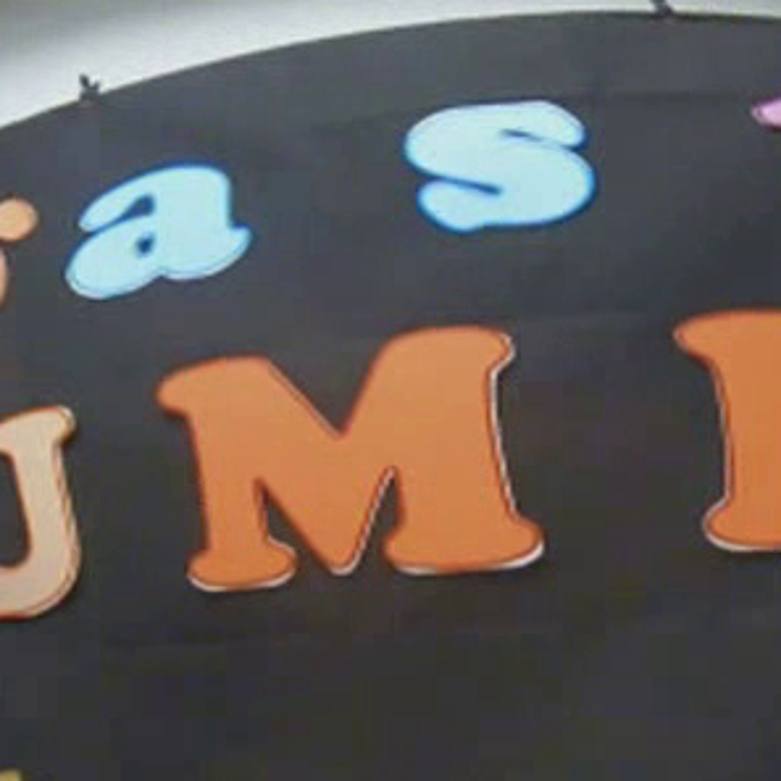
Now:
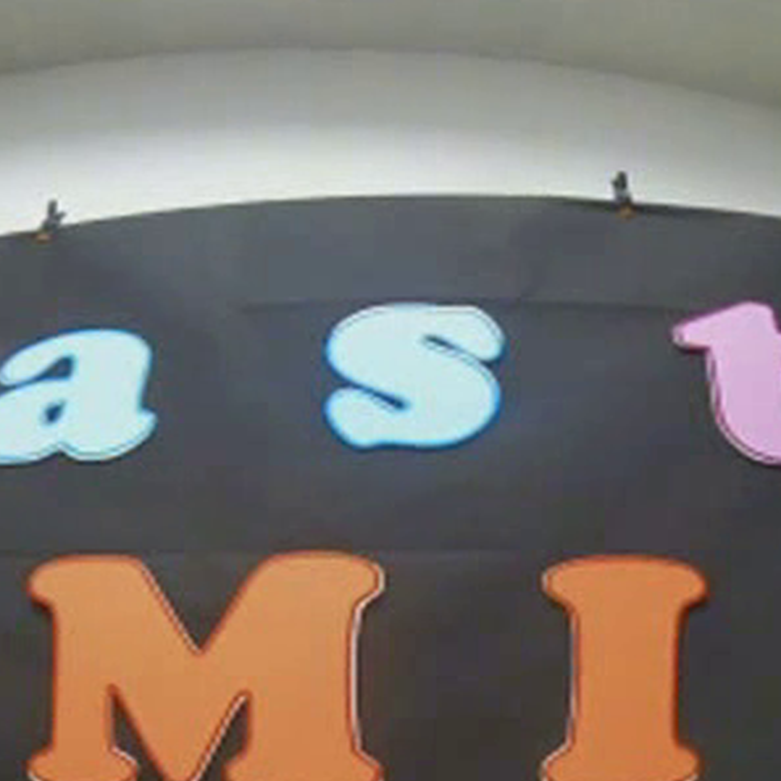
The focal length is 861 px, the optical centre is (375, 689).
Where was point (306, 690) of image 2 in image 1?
[452, 459]
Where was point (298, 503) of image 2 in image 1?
[411, 287]
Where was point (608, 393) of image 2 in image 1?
[703, 168]
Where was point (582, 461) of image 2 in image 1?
[691, 227]
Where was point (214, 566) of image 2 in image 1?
[339, 353]
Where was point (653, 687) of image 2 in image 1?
out of view
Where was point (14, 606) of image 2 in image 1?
[147, 420]
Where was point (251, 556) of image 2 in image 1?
[374, 340]
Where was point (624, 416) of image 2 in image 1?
[725, 187]
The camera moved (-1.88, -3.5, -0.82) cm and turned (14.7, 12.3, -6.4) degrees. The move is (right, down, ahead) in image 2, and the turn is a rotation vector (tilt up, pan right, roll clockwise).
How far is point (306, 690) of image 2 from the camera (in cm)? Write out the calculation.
Same point in image 1: (452, 459)
Lens distortion: too large to triangulate
Depth by eye ≈ 84.0 cm
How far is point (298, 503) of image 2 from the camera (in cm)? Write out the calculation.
Same point in image 1: (411, 287)
Lens distortion: too large to triangulate
Depth by eye ≈ 85.6 cm
